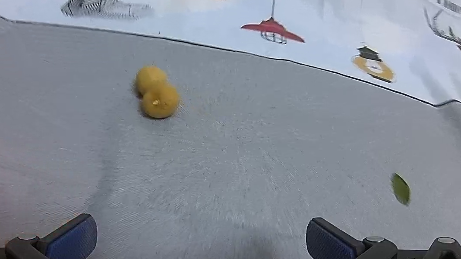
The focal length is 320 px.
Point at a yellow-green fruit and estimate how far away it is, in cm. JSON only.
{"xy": [160, 101], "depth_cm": 24.6}
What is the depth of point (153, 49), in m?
0.319
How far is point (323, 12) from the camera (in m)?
0.415
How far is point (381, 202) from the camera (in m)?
0.219
